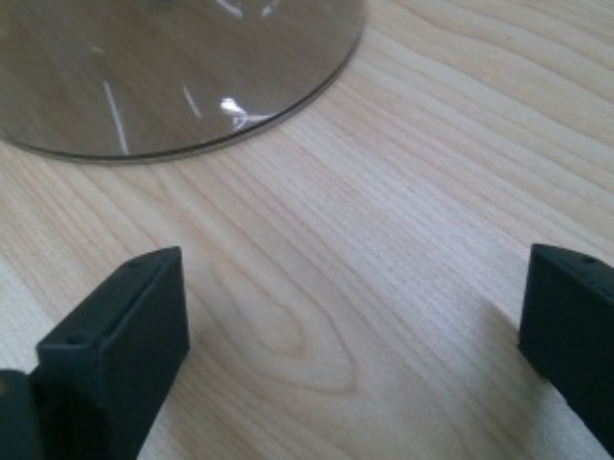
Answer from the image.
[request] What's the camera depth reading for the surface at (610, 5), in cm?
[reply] 16.2 cm.
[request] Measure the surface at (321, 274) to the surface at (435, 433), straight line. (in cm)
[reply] Best guess: 4.2 cm.
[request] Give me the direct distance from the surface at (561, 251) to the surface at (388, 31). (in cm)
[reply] About 10.4 cm, straight-line.
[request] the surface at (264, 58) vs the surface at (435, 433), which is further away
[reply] The surface at (264, 58).
